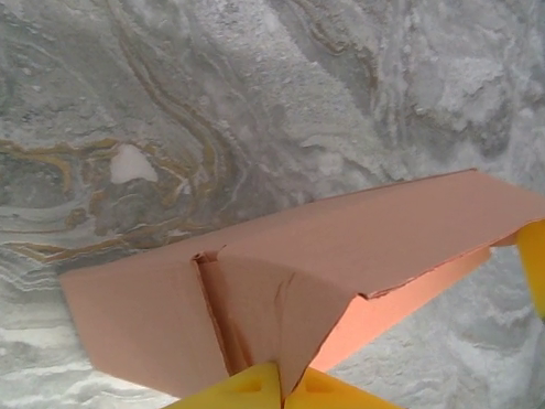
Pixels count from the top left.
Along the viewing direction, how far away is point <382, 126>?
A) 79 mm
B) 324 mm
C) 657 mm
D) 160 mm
B) 324 mm
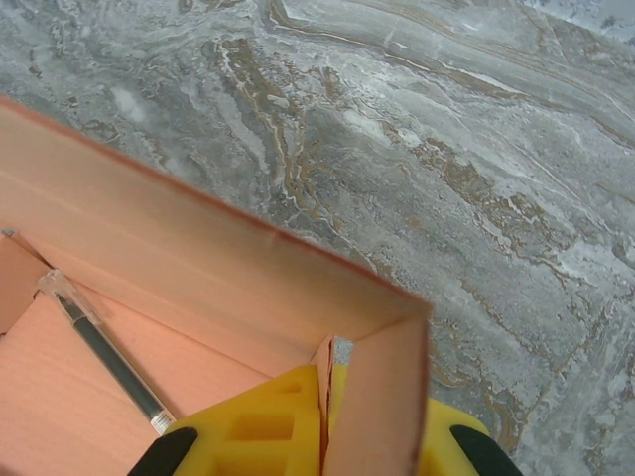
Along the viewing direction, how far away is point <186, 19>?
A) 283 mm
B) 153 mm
A) 283 mm
